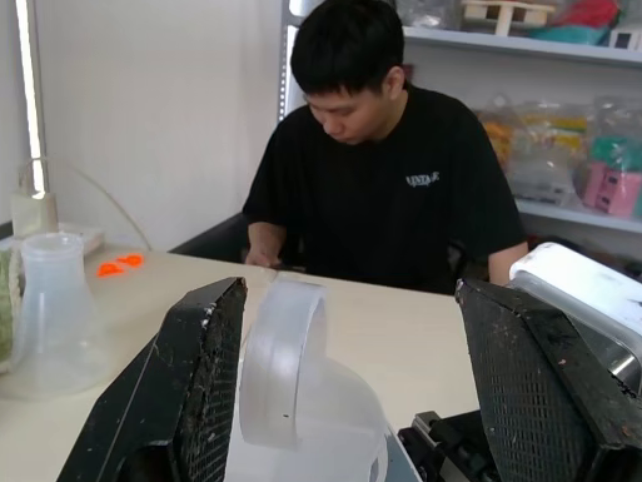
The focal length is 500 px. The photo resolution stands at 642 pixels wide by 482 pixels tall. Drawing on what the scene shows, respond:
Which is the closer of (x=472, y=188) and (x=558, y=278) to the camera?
(x=558, y=278)

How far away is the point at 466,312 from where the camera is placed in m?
0.119

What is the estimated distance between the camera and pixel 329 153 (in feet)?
3.163

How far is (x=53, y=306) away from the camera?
0.411 m

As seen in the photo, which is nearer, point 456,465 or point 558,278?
point 558,278

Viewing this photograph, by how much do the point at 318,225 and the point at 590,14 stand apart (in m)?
1.050

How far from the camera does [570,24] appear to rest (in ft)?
4.614

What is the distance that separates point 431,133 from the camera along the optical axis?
3.028 ft

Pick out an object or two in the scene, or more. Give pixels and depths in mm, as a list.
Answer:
- person (374, 165): 946 mm

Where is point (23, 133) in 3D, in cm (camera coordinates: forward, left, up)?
(94.4, 58.4, 21.1)

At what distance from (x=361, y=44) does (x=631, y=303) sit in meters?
0.750

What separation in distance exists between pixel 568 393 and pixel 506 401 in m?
0.021

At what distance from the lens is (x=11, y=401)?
396mm

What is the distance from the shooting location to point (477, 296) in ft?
0.351

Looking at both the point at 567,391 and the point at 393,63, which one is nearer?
the point at 567,391

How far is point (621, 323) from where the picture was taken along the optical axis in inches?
4.64

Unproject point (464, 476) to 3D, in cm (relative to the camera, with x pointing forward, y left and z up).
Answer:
(16.0, -4.7, -7.8)
